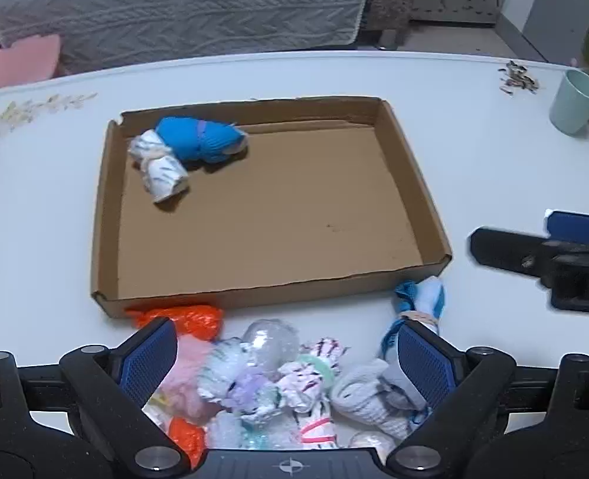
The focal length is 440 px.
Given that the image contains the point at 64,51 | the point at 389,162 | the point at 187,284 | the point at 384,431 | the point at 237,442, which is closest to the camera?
the point at 237,442

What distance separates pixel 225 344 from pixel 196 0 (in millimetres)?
1088

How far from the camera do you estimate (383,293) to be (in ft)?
1.317

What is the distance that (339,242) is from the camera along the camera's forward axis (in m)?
0.422

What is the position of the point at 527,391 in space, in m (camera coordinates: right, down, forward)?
(0.051, 0.033, 0.085)

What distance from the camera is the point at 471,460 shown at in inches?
2.36

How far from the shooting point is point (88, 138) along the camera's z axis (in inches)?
19.54

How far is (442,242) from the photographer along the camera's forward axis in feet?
1.278

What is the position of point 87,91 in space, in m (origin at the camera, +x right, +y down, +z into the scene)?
(-0.286, -0.204, 0.548)

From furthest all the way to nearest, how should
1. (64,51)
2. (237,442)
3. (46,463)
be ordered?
(64,51) > (237,442) > (46,463)

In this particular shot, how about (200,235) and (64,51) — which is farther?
(64,51)

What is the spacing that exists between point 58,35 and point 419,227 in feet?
3.860

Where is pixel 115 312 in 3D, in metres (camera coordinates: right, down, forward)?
(-0.151, 0.062, 0.353)

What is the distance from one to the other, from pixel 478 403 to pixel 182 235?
373 millimetres

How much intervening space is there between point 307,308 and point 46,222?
287 millimetres

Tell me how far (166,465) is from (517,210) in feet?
1.611

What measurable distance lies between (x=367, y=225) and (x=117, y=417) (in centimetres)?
38.1

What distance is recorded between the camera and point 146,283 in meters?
0.388

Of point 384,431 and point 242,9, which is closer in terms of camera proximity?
point 384,431

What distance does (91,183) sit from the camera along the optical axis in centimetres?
45.8

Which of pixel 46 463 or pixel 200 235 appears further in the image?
pixel 200 235

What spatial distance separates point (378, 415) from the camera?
12.35 inches

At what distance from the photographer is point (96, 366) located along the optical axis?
3.50 inches
